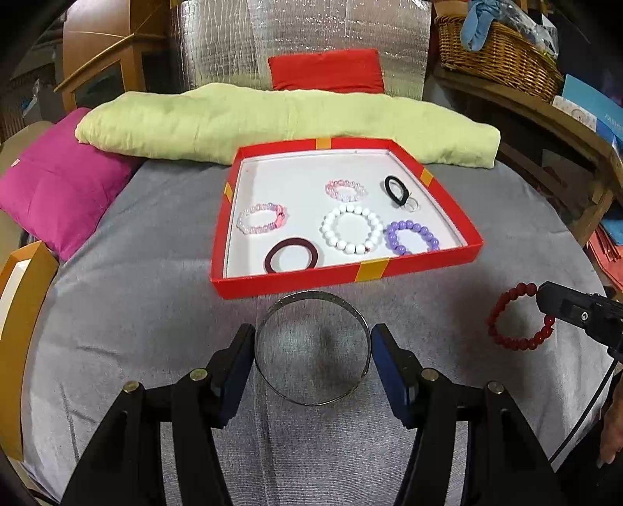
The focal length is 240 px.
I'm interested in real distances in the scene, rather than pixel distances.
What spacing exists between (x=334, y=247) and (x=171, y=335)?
0.569ft

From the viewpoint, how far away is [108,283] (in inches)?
8.13

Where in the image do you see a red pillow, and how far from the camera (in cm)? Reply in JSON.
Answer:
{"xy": [327, 70], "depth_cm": 63.2}

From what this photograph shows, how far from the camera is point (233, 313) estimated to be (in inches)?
7.51

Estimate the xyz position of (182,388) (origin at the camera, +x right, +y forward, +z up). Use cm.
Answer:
(-4.4, 6.5, -4.1)

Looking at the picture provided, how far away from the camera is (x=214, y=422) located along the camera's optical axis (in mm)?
61

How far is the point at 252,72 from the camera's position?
674mm

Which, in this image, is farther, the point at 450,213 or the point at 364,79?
the point at 364,79

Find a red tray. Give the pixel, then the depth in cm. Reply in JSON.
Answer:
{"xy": [343, 278], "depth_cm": 20.3}

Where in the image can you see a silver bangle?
[312,302]

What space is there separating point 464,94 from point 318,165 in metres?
0.968

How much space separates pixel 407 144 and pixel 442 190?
0.169m

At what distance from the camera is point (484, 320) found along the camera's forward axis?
6.85 inches

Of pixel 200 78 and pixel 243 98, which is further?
pixel 200 78

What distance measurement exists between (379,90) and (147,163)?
0.781 meters

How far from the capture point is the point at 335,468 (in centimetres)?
11.1

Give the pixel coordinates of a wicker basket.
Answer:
[502, 51]

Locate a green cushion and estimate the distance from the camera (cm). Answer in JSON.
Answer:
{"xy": [273, 121], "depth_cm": 32.9}

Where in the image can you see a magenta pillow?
[58, 179]

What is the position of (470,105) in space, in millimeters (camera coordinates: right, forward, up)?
(717, 711, 731)

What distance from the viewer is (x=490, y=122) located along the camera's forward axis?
69.1 centimetres

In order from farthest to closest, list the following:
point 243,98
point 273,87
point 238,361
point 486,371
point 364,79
1. point 273,87
2. point 364,79
3. point 243,98
4. point 486,371
5. point 238,361

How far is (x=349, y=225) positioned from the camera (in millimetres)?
252
